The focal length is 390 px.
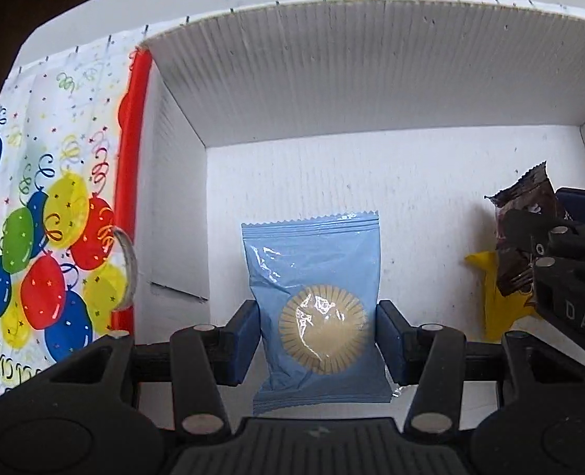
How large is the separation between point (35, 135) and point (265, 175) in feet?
0.698

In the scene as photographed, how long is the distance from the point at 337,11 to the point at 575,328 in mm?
152

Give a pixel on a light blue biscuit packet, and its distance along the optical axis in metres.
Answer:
[313,280], 0.151 metres

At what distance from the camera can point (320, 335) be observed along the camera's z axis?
0.144 metres

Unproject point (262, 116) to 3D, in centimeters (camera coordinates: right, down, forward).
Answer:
(-1.8, -7.0, 22.0)

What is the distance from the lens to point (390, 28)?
156 millimetres

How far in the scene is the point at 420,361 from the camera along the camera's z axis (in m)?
0.101

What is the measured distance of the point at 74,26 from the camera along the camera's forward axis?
0.999 ft

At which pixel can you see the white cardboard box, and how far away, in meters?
[374,76], 0.188 meters

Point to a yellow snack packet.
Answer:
[500, 290]

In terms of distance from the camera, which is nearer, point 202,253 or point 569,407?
point 569,407

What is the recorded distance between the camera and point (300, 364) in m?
0.145

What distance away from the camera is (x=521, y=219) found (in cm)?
15.0

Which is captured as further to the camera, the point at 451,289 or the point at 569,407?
the point at 451,289

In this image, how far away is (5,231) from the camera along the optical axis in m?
0.258

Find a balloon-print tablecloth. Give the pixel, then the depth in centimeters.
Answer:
(40,244), 24.9 centimeters

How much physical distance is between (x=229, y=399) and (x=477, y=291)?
0.518 feet

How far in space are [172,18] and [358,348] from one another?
0.985 ft

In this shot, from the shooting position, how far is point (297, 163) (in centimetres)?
24.2

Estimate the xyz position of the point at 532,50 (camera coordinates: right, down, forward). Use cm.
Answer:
(12.5, -9.7, 15.9)

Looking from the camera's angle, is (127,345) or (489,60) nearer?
(127,345)
